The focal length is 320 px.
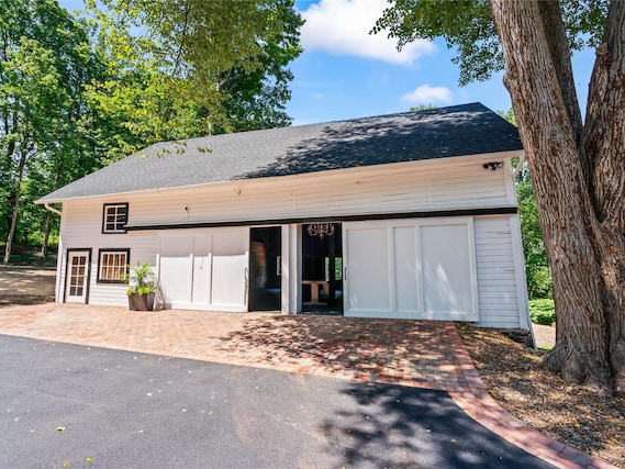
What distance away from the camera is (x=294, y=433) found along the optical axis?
2.80 m

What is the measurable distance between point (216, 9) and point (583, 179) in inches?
291

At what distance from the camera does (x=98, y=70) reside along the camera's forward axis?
2180cm

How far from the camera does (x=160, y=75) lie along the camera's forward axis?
25.2 feet

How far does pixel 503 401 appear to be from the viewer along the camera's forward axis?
3.31 metres

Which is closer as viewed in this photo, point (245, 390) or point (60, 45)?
point (245, 390)

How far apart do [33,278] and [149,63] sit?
1269cm

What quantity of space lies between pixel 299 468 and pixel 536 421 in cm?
225

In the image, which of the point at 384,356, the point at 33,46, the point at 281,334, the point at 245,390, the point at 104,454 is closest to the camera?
the point at 104,454

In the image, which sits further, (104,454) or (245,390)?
(245,390)

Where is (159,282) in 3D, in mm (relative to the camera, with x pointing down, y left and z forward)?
(1471, 4657, 9575)

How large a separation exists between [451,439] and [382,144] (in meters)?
7.10

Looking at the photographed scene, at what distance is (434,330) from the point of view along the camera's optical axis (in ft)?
20.5

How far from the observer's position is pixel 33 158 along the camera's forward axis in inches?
735

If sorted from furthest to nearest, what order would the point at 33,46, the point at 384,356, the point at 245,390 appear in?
the point at 33,46 → the point at 384,356 → the point at 245,390

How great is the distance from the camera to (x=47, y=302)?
35.4 feet

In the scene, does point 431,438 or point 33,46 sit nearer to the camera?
point 431,438

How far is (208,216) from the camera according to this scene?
9269 millimetres

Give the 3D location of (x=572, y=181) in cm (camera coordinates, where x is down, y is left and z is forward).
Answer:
(-64, -315, 386)

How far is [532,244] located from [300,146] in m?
20.1

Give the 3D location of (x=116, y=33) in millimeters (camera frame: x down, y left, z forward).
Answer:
(-4599, 4476, 7177)

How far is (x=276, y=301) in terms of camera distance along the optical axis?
10.3m

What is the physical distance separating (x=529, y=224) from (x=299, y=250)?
20719 mm
